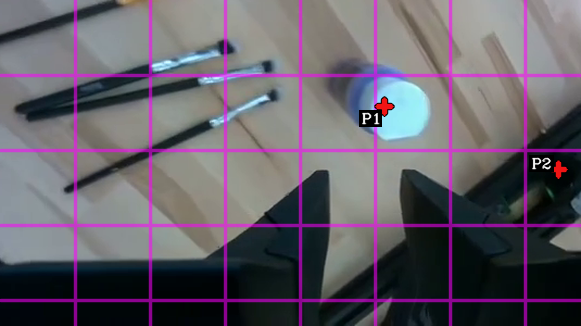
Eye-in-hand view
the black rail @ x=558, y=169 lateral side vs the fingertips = right
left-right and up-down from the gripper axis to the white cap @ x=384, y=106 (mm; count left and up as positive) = -9, 11
